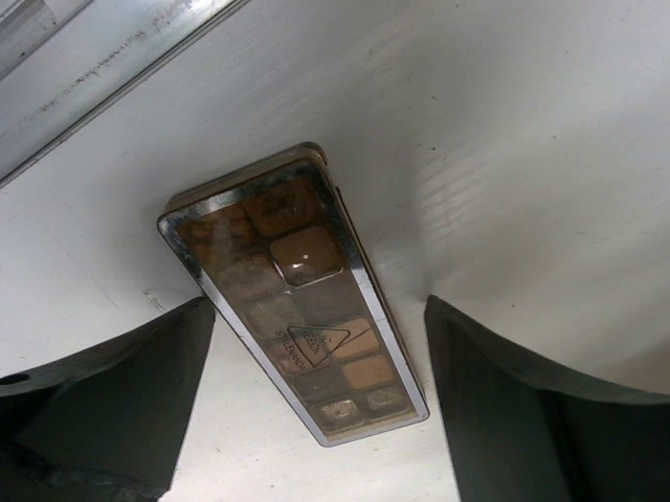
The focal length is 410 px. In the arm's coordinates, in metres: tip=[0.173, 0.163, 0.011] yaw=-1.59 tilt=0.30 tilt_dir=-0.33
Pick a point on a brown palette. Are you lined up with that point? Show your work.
Brown palette: pixel (298, 288)
Spot straight below the gripper: (317, 302)
Error right in the image ≈ -0.006 m
Error up in the image ≈ 0.011 m
Image right, in the arm's axes = (cos(yaw), sin(yaw)) = (cos(-1.59), sin(-1.59)) = (-0.019, -1.000)
Image up, in the arm's axes = (-sin(yaw), cos(yaw)) = (1.000, -0.019)
Move = error right × image right + error up × image up = -0.006 × (-0.019, -1.000) + 0.011 × (1.000, -0.019) = (0.011, 0.006) m
Goal = tip + move = (0.173, 0.163) + (0.011, 0.006) = (0.184, 0.169) m
Distance to move = √(0.011² + 0.006²) = 0.013 m
Lined up (within 0.02 m)? 0.013 < 0.02, so yes
